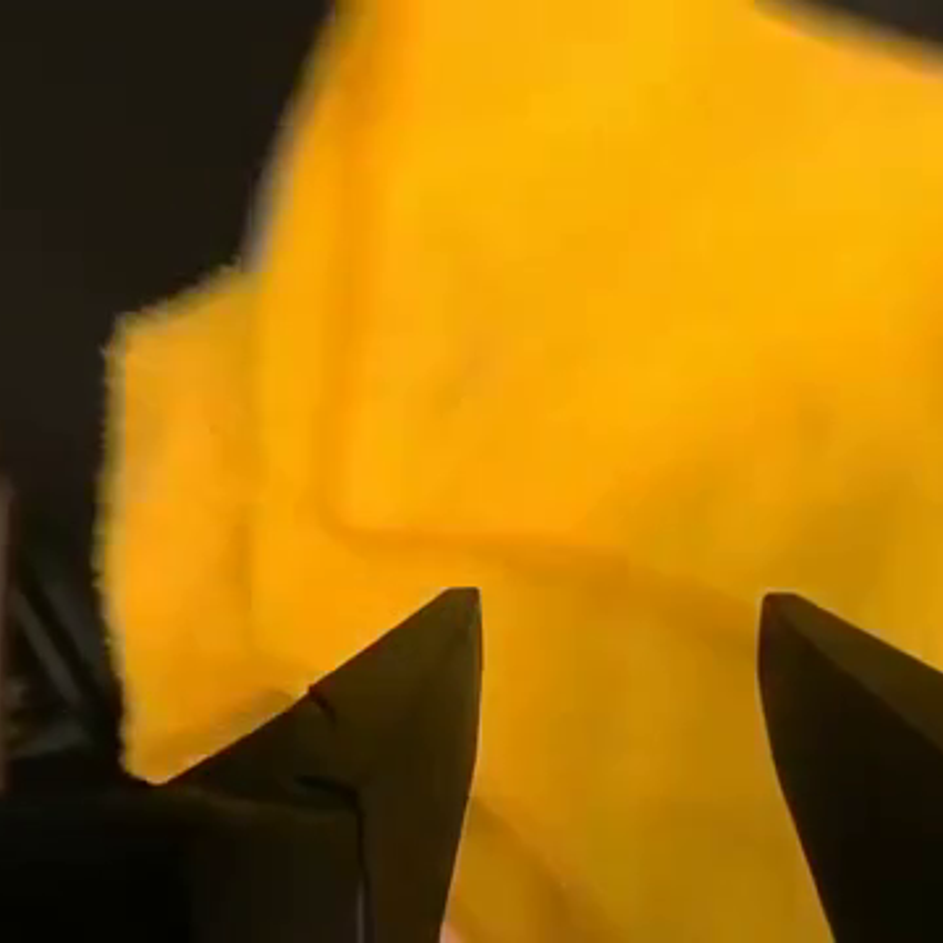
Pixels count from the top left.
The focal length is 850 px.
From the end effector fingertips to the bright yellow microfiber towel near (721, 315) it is 69mm.
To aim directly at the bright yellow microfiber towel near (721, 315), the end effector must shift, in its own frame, up.
